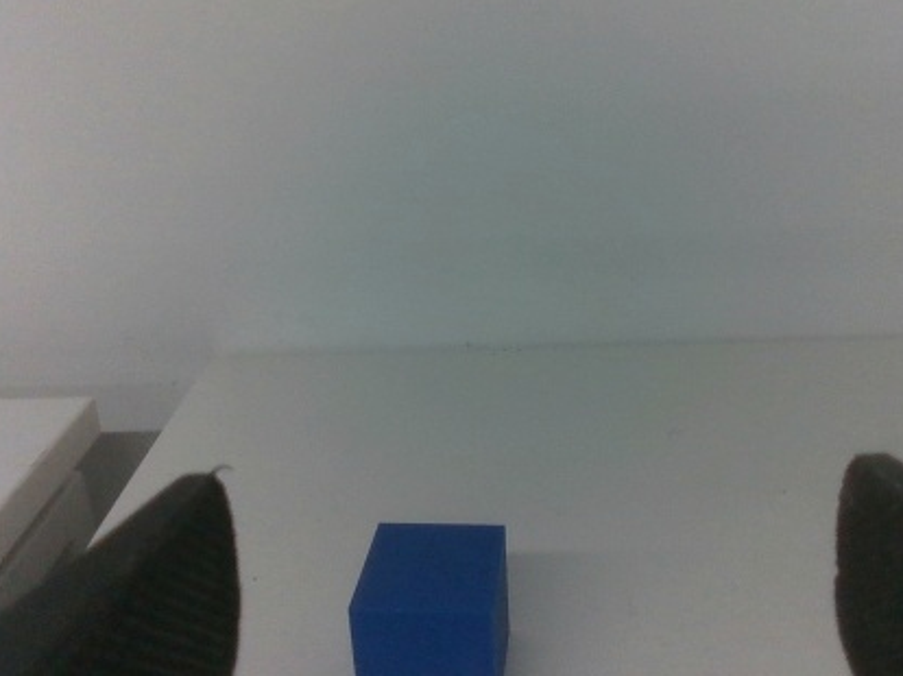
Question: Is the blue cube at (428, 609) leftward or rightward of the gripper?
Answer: left

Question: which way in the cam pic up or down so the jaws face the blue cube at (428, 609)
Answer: down

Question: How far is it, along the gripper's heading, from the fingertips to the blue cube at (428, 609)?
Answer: approx. 170 millimeters

